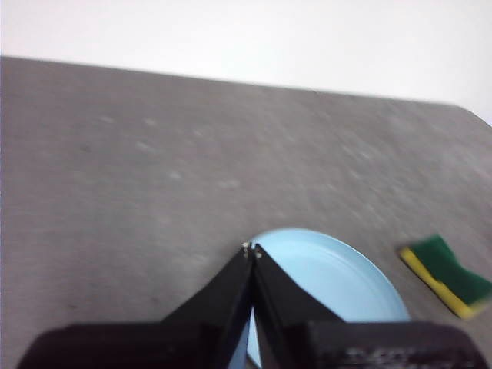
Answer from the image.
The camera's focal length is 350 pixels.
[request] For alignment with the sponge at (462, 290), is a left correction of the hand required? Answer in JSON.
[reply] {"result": false}
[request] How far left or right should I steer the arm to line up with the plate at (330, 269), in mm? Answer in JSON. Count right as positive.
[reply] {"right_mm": 98}
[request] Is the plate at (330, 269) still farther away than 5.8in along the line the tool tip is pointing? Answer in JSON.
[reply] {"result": true}
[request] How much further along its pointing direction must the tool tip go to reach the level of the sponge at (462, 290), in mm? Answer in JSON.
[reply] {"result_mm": 246}
